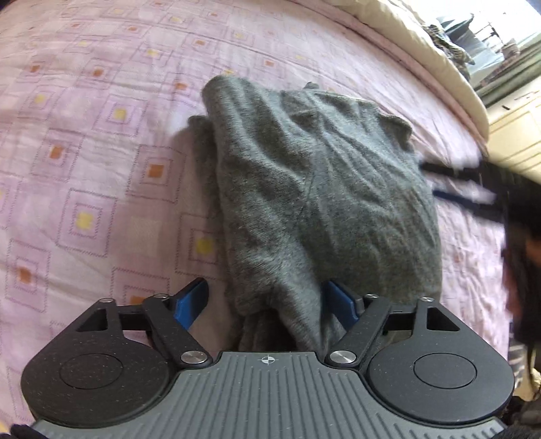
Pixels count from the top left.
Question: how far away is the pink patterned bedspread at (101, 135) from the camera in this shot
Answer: ~15.0 centimetres

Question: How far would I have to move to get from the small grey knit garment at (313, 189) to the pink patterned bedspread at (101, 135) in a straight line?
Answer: ~16.0 centimetres

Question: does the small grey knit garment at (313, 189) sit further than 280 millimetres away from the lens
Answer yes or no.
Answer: no

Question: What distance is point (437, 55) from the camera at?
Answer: ~47.5 centimetres

